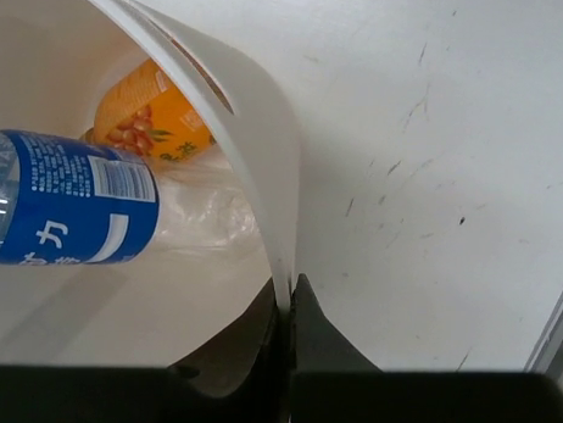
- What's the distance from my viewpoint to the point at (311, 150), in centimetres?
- About 35.1 cm.
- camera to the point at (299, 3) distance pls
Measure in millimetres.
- About 322 mm.
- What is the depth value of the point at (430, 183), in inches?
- About 13.8 in.
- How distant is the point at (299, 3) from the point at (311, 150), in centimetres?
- About 9.9 cm.
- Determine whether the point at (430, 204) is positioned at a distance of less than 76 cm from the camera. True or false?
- True.
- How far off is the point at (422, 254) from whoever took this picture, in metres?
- About 0.369 m.
